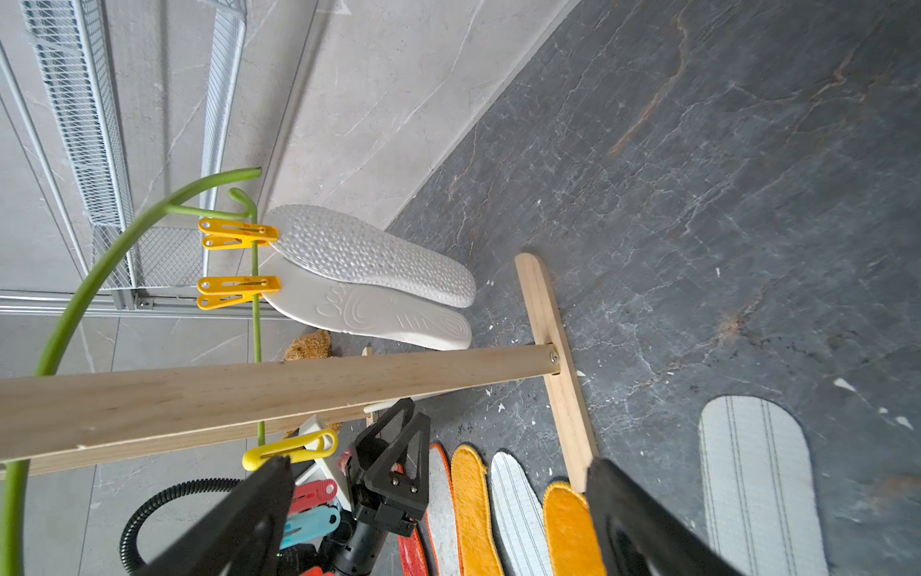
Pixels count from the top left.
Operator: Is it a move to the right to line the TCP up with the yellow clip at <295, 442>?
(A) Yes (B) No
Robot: (B) No
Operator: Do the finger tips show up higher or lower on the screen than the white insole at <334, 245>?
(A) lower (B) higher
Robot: (A) lower
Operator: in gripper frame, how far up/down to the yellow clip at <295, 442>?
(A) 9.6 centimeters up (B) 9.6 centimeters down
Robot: (B) 9.6 centimeters down
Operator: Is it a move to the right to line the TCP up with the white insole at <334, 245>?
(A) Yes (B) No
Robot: (B) No
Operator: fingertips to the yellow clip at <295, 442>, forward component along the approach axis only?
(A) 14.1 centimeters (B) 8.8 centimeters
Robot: (B) 8.8 centimeters
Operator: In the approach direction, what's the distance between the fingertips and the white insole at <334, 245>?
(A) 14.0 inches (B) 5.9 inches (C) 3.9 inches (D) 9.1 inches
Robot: (D) 9.1 inches
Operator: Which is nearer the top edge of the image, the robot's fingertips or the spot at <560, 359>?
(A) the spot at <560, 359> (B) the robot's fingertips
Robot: (A) the spot at <560, 359>
